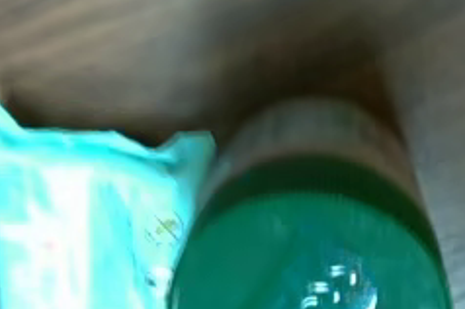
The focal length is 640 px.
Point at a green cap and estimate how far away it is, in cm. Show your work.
Location: (309, 298)
Edges: (170, 296), (448, 296)
Apparent size = 448 - 170 = 278 px
Actual size ≈ 6.2 cm
Distance from the camera = focal length × actual size / apparent size = 640 × 6.2 / 278 = 14.3 cm
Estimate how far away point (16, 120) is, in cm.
23.0
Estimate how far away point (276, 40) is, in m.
0.209
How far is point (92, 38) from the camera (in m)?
0.217
